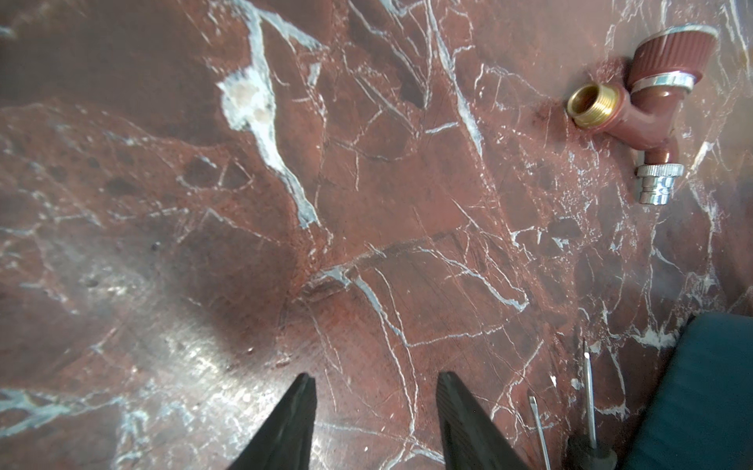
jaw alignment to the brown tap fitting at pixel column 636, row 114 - 7 inches right, then 3 inches up
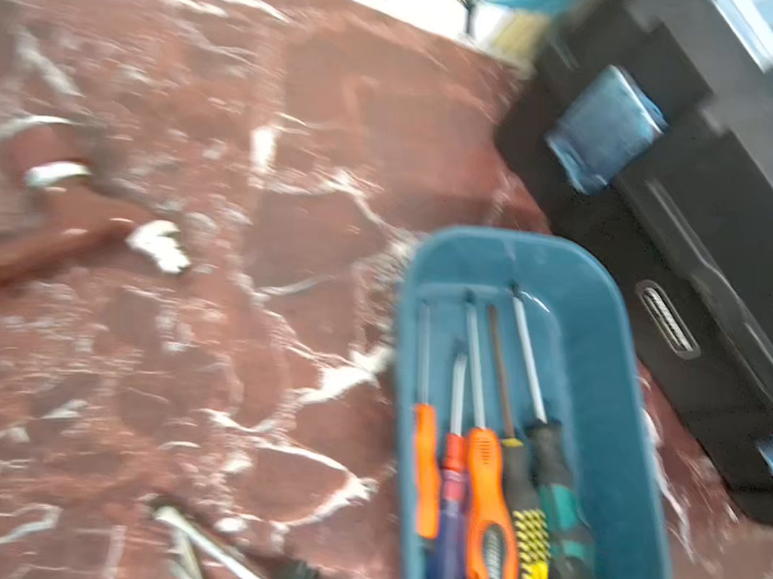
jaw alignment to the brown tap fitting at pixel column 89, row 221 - 8 inches left, then 0 inches up
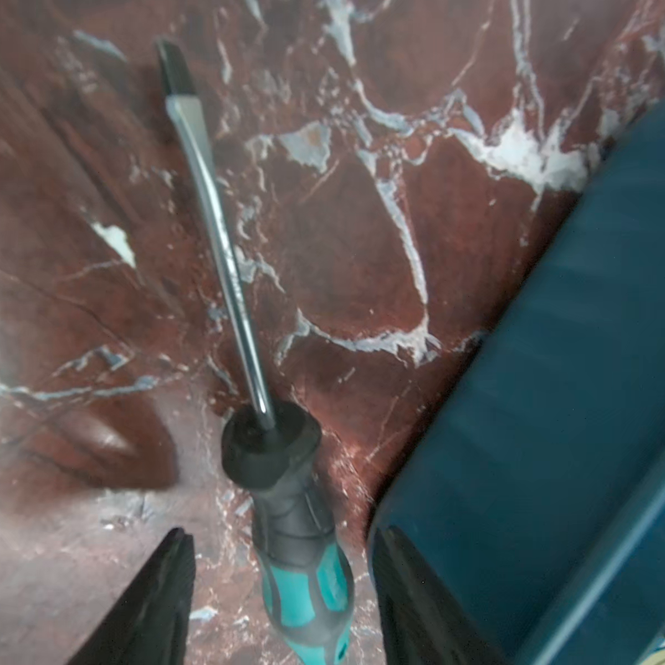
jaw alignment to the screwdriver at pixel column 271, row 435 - 0 inches left, then 1 inch up
